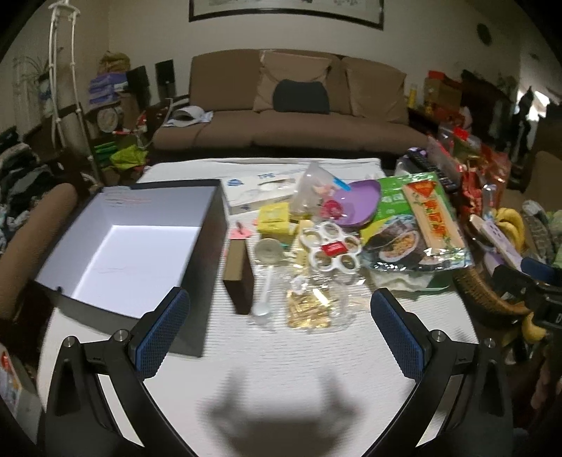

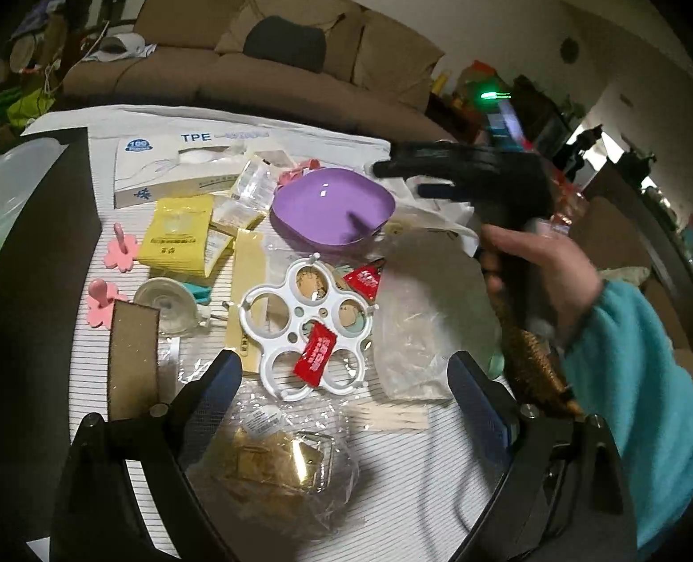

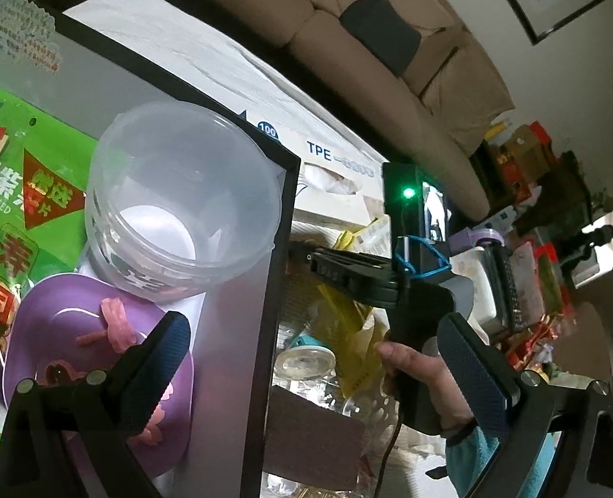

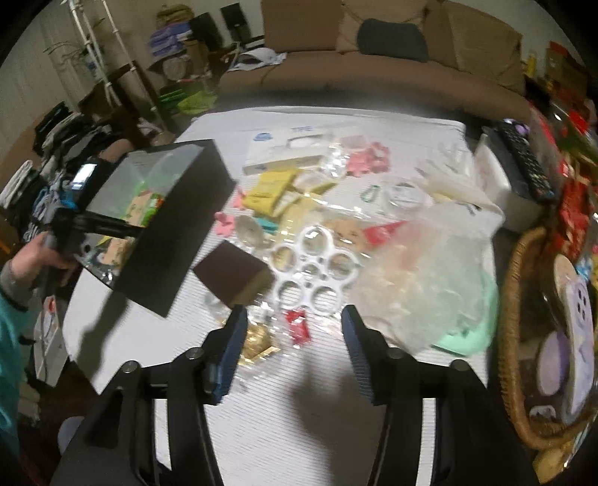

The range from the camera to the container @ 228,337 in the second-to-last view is 166 mm.
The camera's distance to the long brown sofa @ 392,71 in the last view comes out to 725 mm.
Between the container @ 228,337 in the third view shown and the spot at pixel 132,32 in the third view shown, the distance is 396 mm.
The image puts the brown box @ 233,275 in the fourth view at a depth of 278 mm.
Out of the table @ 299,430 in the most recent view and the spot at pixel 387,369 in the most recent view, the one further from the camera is the table @ 299,430 in the most recent view.
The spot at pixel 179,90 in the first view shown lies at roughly 1442 mm from the camera.
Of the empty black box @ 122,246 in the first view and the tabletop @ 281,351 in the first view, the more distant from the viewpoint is the empty black box.
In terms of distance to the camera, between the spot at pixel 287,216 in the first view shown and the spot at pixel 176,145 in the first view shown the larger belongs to the spot at pixel 176,145 in the first view shown.
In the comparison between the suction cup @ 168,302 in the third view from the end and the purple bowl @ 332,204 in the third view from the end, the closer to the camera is the suction cup.
